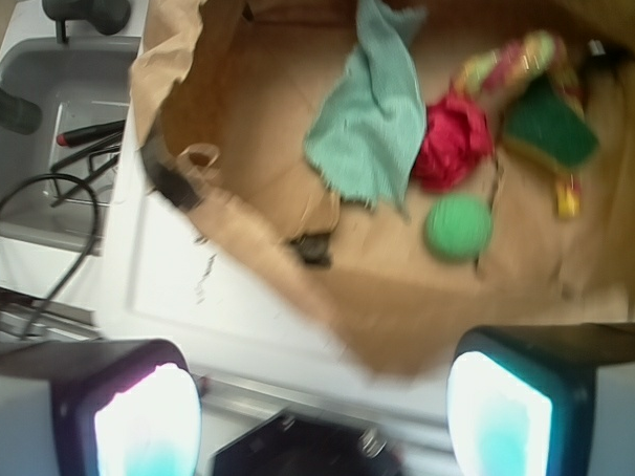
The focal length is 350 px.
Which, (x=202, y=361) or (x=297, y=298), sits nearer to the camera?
(x=297, y=298)

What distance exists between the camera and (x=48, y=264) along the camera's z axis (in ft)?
1.09

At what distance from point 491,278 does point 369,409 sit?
128 millimetres

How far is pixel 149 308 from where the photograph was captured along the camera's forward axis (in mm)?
272

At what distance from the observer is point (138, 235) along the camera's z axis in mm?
276

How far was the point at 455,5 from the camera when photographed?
0.720 ft

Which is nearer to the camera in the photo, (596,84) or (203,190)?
(203,190)

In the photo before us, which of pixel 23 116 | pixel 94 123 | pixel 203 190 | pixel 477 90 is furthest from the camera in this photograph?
pixel 94 123

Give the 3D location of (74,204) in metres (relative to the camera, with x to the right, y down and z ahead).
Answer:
(-0.267, -0.037, 0.362)

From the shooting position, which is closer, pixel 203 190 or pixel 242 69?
pixel 203 190

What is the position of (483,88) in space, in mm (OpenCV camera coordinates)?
(92, -82, 188)

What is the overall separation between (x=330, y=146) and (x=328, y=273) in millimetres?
86

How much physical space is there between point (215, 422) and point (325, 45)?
11.80 inches

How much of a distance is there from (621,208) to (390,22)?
18.1 centimetres

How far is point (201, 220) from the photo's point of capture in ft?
0.39

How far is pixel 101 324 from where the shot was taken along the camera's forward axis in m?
0.28

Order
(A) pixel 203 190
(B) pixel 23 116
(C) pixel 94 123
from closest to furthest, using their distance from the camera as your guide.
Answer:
1. (A) pixel 203 190
2. (B) pixel 23 116
3. (C) pixel 94 123

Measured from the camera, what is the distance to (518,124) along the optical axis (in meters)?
0.21

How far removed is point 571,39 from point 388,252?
0.19m

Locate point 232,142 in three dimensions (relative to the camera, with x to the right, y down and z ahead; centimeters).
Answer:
(-6.2, -7.0, 25.1)

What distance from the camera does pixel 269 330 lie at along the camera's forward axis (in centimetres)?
26.1

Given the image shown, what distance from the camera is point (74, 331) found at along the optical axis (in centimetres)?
31.5

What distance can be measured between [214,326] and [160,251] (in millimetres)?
75
